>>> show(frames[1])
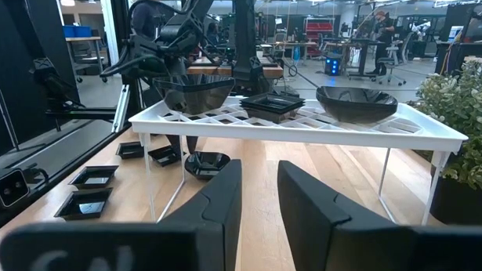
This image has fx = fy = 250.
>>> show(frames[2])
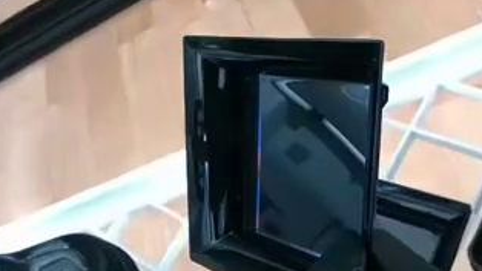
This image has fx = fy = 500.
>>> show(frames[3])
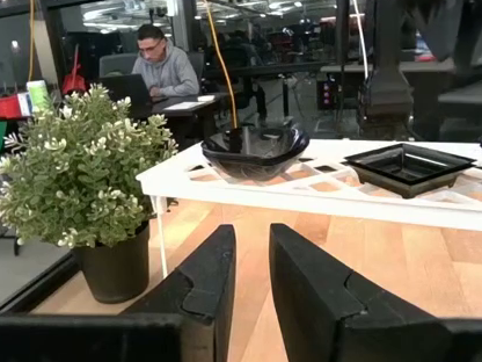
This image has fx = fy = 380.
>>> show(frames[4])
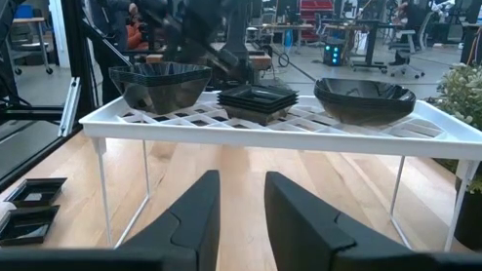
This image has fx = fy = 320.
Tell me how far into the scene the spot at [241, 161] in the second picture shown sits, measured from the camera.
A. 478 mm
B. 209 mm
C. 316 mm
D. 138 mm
D.
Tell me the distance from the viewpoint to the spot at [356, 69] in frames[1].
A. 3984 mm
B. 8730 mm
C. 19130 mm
A.
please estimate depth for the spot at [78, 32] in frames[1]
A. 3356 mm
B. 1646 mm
A.
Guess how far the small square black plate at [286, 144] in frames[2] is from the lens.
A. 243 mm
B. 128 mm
B.
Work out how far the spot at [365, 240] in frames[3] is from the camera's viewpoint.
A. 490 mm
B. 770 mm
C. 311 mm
A.
